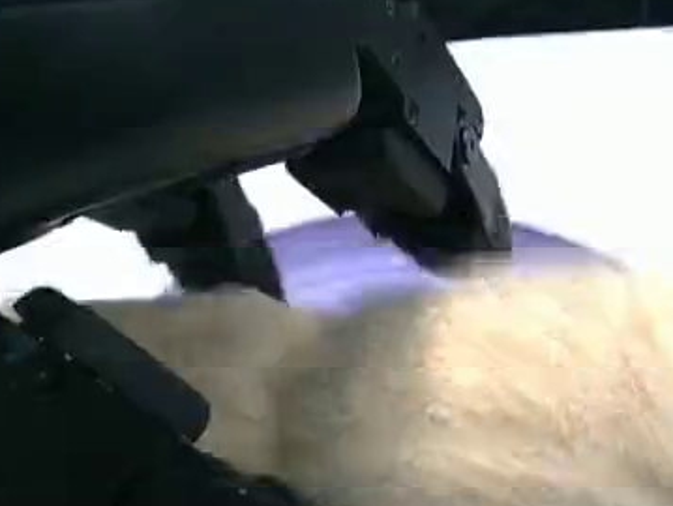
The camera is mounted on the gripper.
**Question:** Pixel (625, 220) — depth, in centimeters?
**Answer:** 34.0 cm.

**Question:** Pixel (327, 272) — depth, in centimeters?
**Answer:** 29.3 cm.

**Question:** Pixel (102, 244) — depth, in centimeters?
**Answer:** 35.1 cm.

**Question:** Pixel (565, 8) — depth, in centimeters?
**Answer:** 77.0 cm.

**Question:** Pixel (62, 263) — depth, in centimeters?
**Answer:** 34.0 cm.

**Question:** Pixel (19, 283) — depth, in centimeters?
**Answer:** 33.0 cm.

